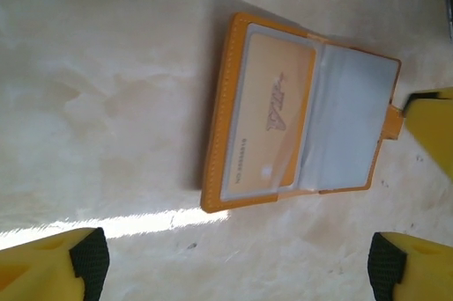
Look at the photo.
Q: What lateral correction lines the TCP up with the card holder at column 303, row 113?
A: 4.0 cm to the right.
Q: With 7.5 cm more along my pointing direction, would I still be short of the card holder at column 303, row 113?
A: Yes.
